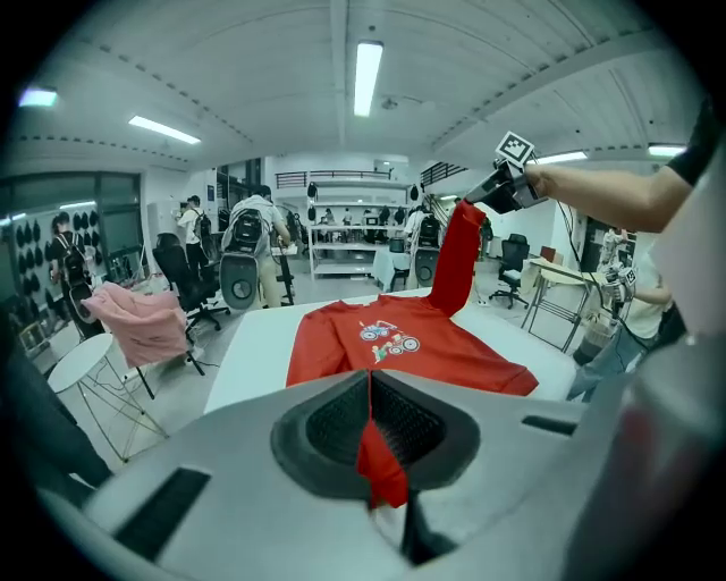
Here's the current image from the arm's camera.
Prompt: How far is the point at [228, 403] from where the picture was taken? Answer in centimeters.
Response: ~21.0 centimeters.

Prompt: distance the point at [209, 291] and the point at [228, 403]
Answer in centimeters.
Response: ~202.1 centimeters.

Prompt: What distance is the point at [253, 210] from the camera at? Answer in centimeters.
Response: ~122.3 centimeters.

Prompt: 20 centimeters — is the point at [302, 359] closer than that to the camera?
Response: No.

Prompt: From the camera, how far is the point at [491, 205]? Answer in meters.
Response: ~0.342 meters.

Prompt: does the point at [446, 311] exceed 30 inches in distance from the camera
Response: No.

